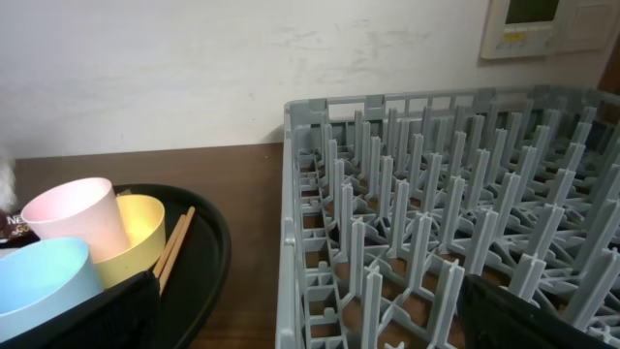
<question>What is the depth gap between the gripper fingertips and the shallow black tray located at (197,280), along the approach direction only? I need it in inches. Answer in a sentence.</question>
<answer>Projected onto the approach axis, the distance from the fingertips to the shallow black tray located at (197,280) comes to 6.8 in.</answer>
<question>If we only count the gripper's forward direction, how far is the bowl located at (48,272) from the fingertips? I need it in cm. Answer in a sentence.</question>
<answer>Projected onto the approach axis, the distance from the fingertips to the bowl located at (48,272) comes to 12.6 cm.</answer>
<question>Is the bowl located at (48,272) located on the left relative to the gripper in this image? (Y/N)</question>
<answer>Y</answer>
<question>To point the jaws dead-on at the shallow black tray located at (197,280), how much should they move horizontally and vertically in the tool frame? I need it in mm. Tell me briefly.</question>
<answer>Go 113 mm left and 160 mm down.</answer>
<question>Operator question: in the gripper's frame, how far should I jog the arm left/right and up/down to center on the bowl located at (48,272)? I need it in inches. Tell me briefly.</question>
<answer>You'd move 8.4 in left and 4.3 in down.</answer>
